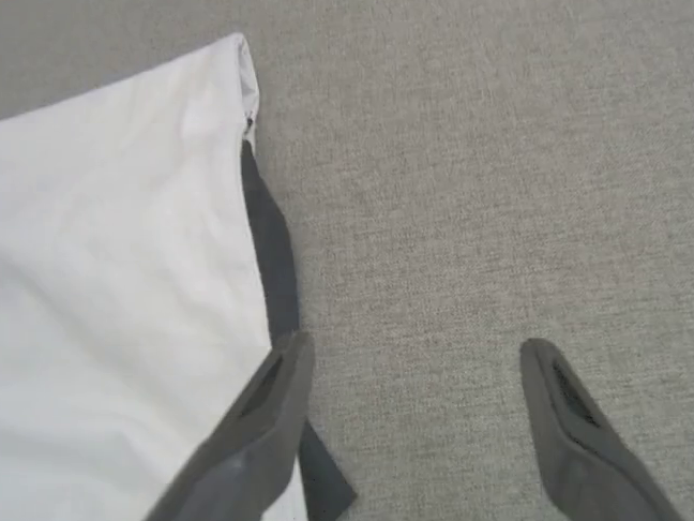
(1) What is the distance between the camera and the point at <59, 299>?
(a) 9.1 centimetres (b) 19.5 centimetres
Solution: b
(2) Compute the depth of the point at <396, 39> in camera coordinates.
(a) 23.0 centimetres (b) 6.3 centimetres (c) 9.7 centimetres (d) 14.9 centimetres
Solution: a
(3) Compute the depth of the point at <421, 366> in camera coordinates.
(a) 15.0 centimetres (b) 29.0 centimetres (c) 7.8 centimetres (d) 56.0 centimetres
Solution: a
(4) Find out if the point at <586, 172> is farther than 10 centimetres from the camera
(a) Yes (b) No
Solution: a
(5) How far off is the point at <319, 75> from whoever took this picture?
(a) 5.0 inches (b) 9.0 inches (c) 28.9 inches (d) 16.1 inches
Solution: b
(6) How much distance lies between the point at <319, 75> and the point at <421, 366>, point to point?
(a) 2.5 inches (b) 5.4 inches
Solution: b
